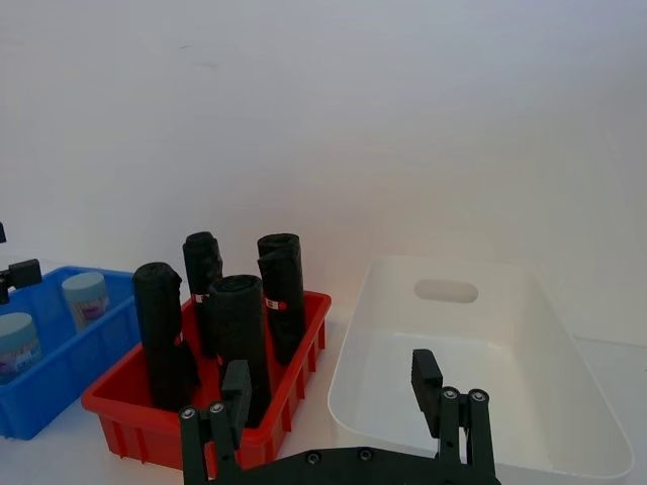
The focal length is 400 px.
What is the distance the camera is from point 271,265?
42.7 centimetres

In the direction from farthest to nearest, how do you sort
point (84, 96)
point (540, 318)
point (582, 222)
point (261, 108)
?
point (84, 96) → point (261, 108) → point (582, 222) → point (540, 318)

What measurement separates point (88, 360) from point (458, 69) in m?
0.541

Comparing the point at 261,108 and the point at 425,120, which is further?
the point at 261,108

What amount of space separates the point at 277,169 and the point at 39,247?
53.5 centimetres

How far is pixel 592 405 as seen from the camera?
0.961 ft

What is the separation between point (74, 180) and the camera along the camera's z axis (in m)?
0.679

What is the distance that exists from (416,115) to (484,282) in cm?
22.4

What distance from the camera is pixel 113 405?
13.31 inches

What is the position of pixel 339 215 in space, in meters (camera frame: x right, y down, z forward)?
(0.025, -0.039, 0.570)

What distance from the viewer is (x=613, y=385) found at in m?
0.457

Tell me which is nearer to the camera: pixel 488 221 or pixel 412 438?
pixel 412 438

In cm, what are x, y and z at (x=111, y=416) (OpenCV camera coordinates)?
(-17.7, 14.7, 33.3)

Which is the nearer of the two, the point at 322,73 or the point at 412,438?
the point at 412,438

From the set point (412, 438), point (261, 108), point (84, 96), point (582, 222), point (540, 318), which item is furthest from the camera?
point (84, 96)

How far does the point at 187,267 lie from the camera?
457 mm

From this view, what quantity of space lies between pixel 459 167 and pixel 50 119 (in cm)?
64.4

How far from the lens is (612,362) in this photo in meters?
0.494

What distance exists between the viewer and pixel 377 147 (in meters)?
0.519

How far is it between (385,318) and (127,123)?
0.485m

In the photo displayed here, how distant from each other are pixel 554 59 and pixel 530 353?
0.324 meters

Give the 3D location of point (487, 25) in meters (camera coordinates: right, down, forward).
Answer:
(0.184, -0.241, 0.437)

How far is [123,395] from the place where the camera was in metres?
0.386
